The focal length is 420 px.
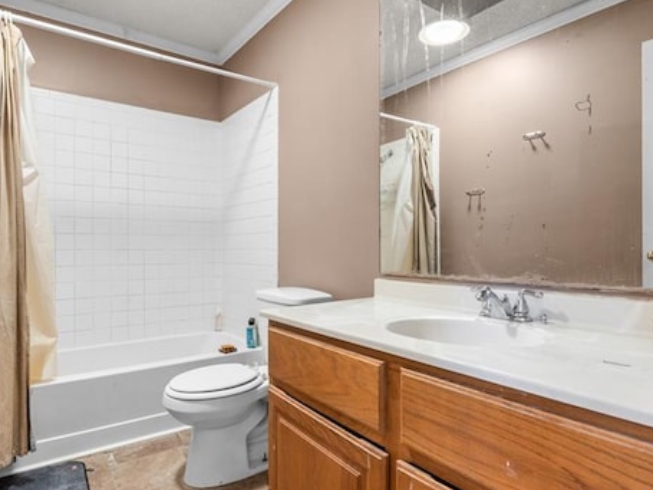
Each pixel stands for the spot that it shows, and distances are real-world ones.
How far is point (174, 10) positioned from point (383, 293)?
2102 millimetres

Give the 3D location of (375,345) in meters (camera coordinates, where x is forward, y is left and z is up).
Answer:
(1.00, -0.12, -0.24)

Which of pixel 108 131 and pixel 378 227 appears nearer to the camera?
pixel 378 227

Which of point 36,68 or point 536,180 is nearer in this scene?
point 536,180

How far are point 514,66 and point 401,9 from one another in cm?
60

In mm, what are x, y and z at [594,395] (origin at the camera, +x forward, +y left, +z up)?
(625, -405, -228)

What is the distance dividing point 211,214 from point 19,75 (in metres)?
1.41

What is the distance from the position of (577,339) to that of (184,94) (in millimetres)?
2907

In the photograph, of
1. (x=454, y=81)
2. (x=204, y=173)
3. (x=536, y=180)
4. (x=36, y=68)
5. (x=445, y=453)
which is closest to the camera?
(x=445, y=453)

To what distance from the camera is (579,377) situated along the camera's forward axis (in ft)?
2.32

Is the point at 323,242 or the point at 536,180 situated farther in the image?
the point at 323,242

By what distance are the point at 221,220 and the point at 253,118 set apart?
815 mm

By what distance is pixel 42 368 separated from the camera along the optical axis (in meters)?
2.05

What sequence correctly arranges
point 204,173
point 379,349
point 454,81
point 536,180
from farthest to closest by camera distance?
point 204,173
point 454,81
point 536,180
point 379,349

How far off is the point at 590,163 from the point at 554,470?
33.3 inches

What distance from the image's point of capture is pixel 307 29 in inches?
86.4

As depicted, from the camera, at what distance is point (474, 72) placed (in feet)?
4.77

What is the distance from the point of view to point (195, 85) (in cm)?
306

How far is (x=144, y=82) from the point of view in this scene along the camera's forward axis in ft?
9.39

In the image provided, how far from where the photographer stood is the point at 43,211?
205 cm

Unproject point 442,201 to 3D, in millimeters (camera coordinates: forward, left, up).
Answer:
(1575, -438, 161)

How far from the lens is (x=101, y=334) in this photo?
2.68m

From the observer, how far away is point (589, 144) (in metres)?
1.15
